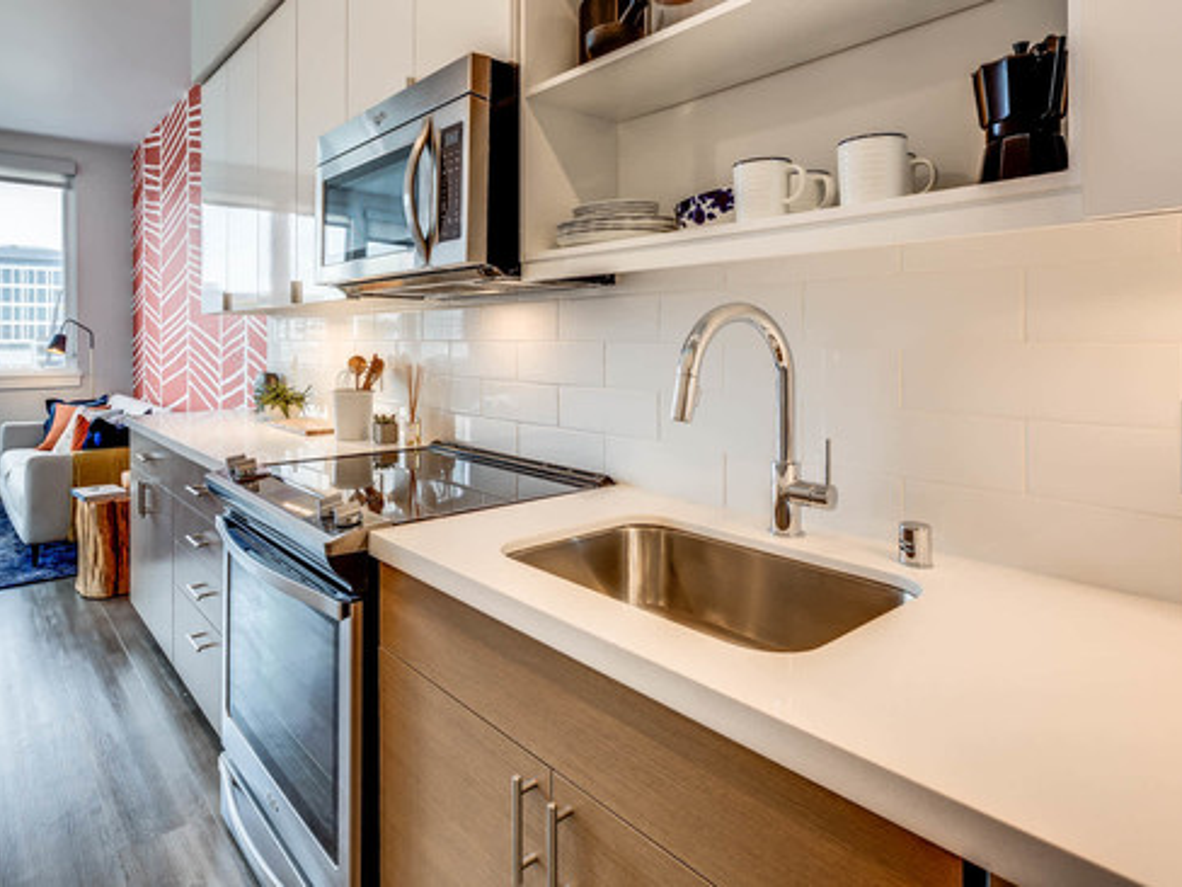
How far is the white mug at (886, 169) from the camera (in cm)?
94.1
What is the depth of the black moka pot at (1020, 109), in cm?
82.2
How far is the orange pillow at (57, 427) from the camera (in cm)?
493.0
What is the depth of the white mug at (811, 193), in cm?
112.9
